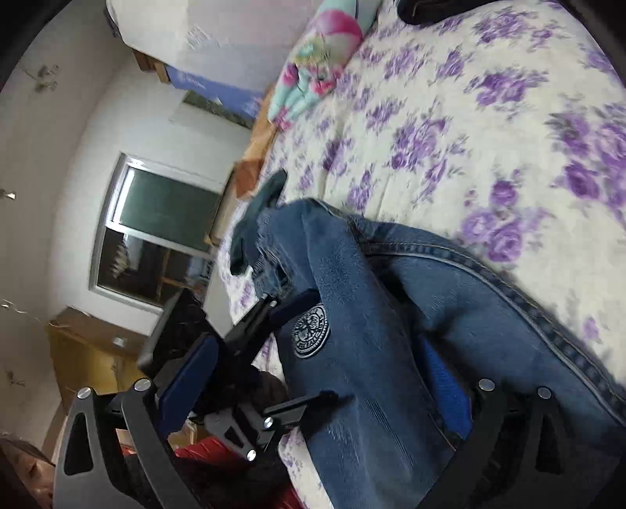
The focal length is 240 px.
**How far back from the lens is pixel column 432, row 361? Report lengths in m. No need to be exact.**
0.10

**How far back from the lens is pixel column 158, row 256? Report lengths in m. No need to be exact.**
2.01

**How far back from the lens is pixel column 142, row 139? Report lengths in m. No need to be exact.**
1.54

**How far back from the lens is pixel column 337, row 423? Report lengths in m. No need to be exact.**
0.14

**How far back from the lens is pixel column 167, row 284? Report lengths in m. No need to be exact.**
2.11

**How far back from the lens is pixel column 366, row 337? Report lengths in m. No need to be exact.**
0.13

